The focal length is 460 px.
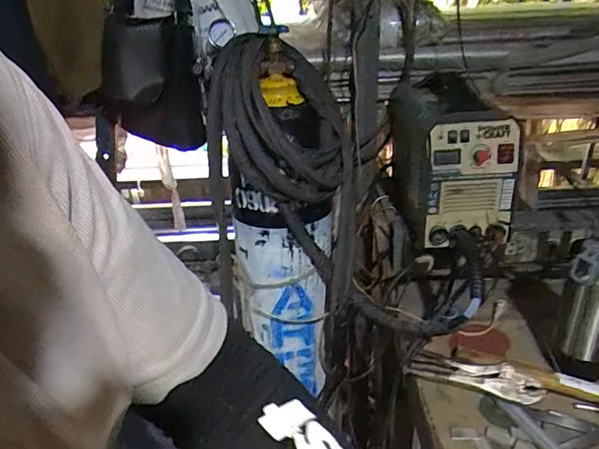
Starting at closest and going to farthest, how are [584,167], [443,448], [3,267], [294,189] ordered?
[3,267] → [443,448] → [294,189] → [584,167]

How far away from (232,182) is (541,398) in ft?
2.097

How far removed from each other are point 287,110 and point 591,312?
601 millimetres

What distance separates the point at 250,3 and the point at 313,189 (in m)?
0.347

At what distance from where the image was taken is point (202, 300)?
0.324 m

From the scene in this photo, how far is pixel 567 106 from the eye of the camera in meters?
1.242

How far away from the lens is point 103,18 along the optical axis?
2.793ft

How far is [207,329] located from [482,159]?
0.660 meters

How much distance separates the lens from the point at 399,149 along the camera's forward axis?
111.3 cm

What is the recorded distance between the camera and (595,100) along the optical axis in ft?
3.918

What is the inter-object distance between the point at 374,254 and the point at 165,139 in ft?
1.857

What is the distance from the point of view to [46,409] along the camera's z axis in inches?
6.45

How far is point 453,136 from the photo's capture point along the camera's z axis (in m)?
0.798

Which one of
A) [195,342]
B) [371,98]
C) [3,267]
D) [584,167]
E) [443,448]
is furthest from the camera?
[584,167]

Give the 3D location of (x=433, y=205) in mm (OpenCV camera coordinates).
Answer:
(245, -34, 840)

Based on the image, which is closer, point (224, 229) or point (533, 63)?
point (224, 229)

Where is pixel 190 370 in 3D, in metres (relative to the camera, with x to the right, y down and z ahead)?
(-0.073, 0.097, 0.307)

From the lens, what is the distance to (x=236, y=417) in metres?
0.320

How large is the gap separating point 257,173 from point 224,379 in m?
0.509

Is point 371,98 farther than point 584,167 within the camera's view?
No

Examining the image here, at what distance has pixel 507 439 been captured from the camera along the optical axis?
683mm

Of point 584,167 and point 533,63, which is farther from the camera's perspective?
point 584,167

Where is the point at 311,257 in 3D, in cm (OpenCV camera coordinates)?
(2.3, 6.6, 92.3)
